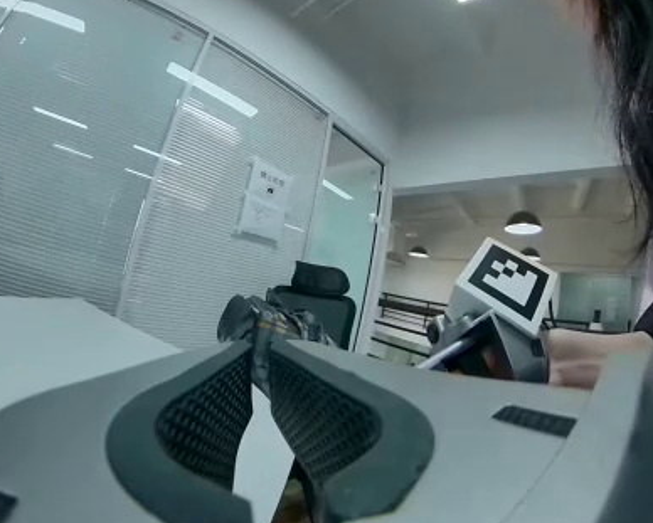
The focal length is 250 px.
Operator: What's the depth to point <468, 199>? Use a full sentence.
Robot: The estimated depth of point <468, 199> from the camera is 4.37m.
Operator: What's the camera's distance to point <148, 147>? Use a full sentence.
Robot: The camera sees point <148, 147> at a depth of 0.94m.
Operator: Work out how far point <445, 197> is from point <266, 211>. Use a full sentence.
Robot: A string stretched from point <445, 197> to point <266, 211> would measure 3.96m.
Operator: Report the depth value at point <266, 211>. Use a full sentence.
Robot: Point <266, 211> sits 1.53m from the camera.
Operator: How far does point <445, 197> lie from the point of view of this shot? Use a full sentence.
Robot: From where the picture was taken, point <445, 197> is about 4.48m away.
